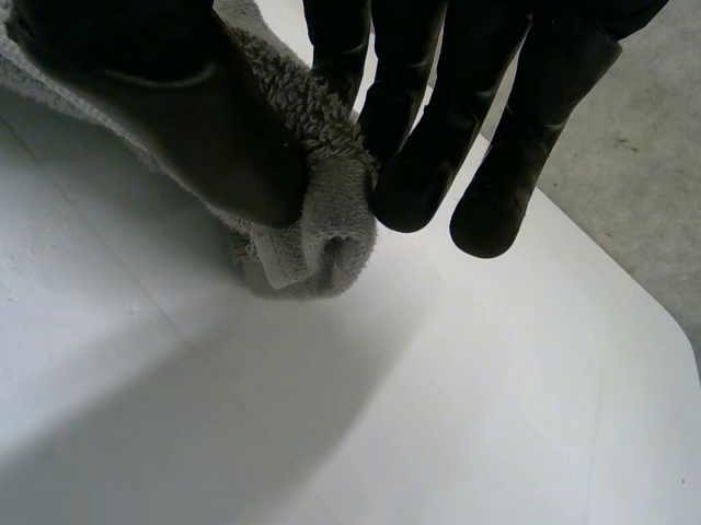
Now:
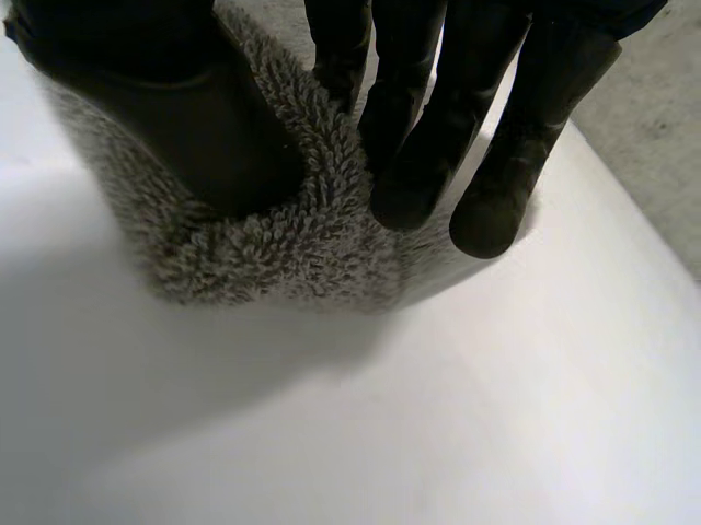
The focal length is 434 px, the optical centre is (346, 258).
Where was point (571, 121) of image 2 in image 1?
hidden
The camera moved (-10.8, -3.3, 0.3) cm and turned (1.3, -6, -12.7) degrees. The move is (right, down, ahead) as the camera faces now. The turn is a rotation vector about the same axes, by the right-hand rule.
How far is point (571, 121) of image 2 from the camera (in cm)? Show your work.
Same point in image 1: hidden, so can't triangulate
Depth by eye ≈ 61.9 cm
